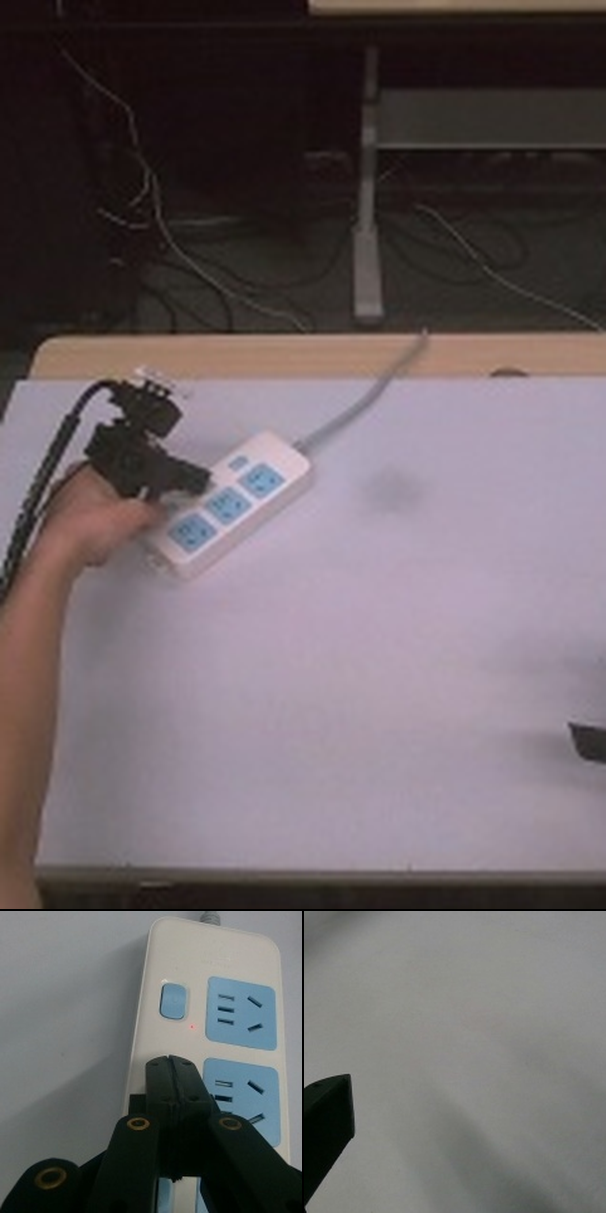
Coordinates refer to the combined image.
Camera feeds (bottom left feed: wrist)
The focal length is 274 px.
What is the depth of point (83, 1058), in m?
0.14
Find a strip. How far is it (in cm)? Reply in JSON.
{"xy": [216, 992], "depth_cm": 12.8}
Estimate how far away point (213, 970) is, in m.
0.13
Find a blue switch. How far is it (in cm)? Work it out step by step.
Pixel: (174, 1001)
Endpoints: (160, 1001), (185, 1001)
Apparent size = 185 - 160 = 25 px
Real size ≈ 1.2 cm
Depth = focal length · real size / apparent size = 274 · 1.2 / 25 = 13.2 cm
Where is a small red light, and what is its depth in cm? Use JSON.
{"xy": [191, 1027], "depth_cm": 12.1}
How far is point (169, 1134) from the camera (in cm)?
7.9
